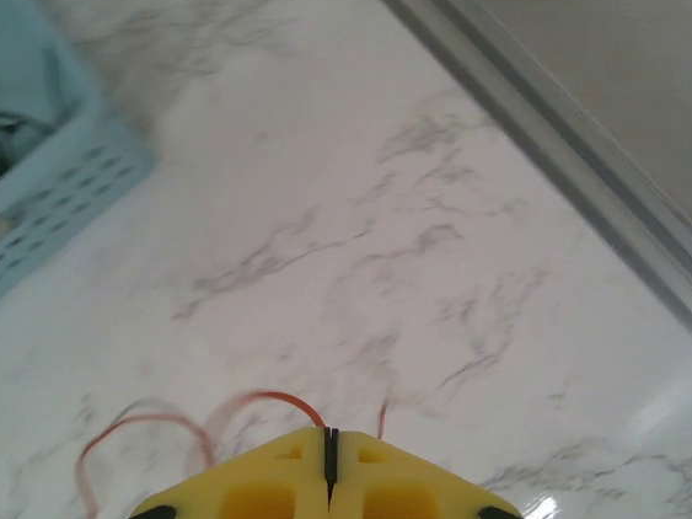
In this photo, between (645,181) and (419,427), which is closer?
(419,427)

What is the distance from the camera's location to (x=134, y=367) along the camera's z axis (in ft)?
0.84

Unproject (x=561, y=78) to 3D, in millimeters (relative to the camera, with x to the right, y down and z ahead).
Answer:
(121, -102, 280)

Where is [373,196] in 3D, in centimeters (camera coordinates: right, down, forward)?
(1.4, -3.4, 26.5)

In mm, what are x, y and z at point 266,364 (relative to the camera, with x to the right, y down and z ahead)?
(-42, 56, 253)

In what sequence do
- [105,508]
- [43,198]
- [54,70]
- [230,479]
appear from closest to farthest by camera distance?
[230,479], [43,198], [105,508], [54,70]

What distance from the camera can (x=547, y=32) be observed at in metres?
0.28

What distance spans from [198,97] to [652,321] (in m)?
0.27

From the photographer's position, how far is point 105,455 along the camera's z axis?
0.816 feet

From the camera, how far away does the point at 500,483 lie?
0.24 metres

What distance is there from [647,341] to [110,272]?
286 mm

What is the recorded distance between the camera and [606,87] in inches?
10.75

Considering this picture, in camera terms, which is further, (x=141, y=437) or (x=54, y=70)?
(x=54, y=70)

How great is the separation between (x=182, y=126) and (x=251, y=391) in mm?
153

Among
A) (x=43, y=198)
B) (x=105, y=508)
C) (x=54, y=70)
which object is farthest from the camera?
(x=54, y=70)

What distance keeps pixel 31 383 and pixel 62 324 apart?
0.117ft

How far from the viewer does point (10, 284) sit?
0.26m

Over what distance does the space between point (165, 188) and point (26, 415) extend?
0.474 feet

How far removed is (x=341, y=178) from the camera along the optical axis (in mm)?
267

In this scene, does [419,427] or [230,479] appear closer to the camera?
[230,479]

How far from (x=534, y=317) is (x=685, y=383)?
0.08m

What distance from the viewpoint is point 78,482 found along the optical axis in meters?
0.25

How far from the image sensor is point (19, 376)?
0.839 feet
